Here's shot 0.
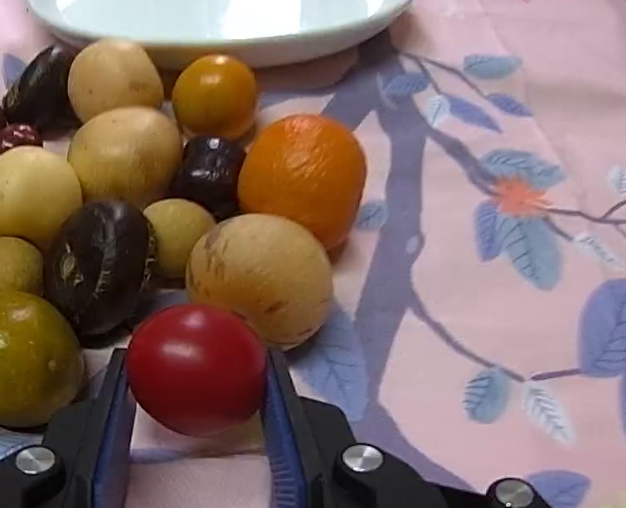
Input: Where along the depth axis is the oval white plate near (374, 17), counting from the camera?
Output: About 236 mm.
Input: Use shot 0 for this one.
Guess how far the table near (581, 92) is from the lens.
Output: About 262 mm.
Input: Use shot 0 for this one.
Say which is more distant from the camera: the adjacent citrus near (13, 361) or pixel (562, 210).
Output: Pixel (562, 210).
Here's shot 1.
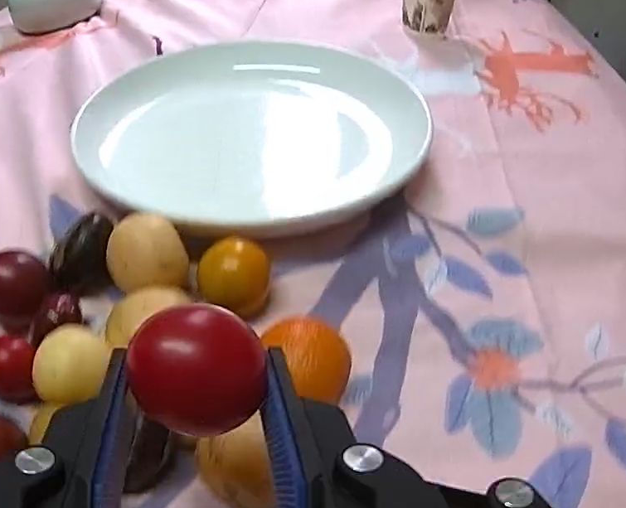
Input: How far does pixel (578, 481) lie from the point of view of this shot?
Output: About 184 mm.
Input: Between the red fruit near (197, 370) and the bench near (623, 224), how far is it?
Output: About 313 mm.
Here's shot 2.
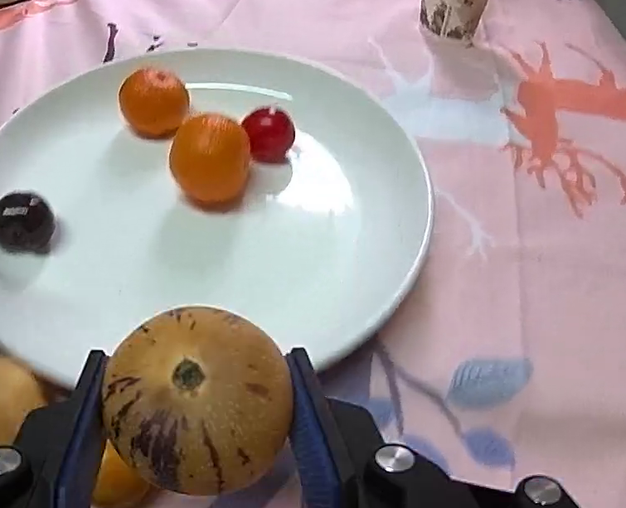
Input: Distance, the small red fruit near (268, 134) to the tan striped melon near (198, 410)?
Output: About 216 mm.
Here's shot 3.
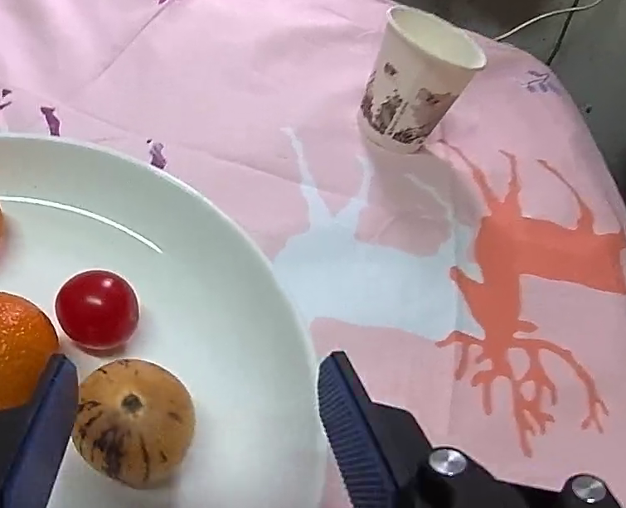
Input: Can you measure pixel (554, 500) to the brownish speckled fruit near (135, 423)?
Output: About 117 mm.
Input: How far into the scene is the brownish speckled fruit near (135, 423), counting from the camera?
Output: About 142 mm.
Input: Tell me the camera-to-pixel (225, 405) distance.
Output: About 184 mm.
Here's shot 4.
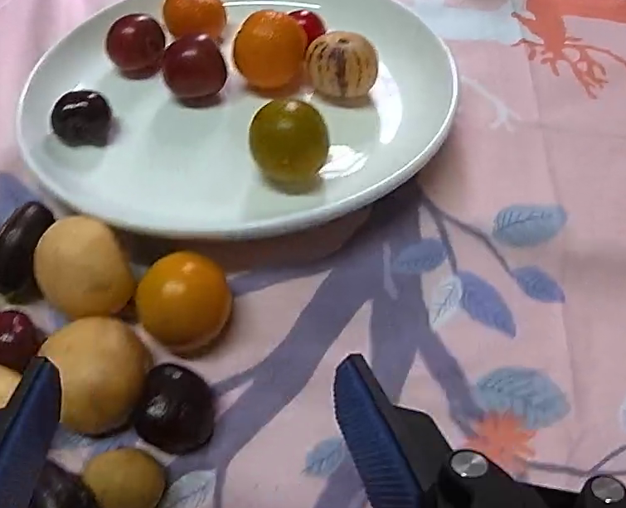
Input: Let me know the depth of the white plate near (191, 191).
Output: About 245 mm.
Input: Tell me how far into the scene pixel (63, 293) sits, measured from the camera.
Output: About 184 mm.
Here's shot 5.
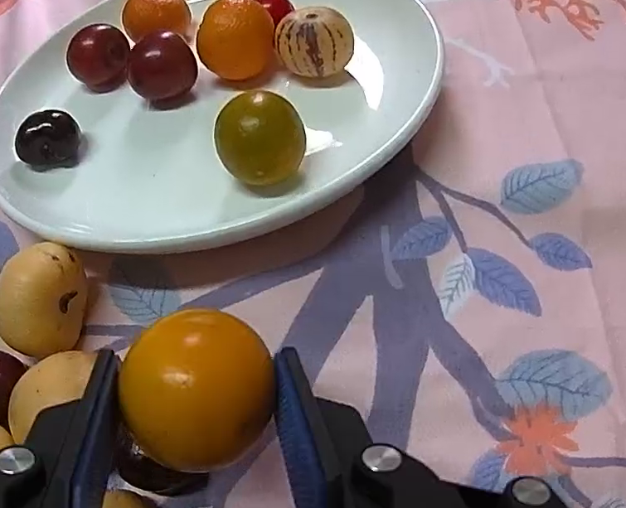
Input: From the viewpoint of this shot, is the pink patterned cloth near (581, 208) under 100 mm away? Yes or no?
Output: No.
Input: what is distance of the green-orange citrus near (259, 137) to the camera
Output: About 197 mm.
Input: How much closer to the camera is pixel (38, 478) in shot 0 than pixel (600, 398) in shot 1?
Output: 150 mm.
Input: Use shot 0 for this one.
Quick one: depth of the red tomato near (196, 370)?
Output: About 98 mm.
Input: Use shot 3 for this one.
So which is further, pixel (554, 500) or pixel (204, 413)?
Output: Pixel (204, 413).
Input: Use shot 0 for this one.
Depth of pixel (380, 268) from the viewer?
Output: About 180 mm.
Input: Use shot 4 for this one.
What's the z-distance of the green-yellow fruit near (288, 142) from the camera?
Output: About 222 mm.
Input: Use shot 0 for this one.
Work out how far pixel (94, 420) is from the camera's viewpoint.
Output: About 82 mm.
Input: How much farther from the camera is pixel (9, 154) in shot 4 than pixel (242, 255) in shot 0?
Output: 135 mm.
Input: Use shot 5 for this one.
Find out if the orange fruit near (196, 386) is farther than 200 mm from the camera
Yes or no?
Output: No.
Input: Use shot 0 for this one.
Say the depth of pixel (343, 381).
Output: About 151 mm.
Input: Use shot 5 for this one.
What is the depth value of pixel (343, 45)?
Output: About 241 mm.
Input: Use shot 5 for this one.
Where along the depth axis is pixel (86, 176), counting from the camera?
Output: About 239 mm.
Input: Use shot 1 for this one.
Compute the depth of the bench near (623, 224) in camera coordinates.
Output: About 301 mm.
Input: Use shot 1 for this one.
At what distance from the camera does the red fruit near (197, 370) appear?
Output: About 100 mm.
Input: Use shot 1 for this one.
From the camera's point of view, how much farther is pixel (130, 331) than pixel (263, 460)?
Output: About 44 mm.
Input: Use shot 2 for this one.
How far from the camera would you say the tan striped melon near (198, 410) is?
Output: About 91 mm.
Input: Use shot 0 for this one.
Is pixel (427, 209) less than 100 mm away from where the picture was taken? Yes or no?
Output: No.
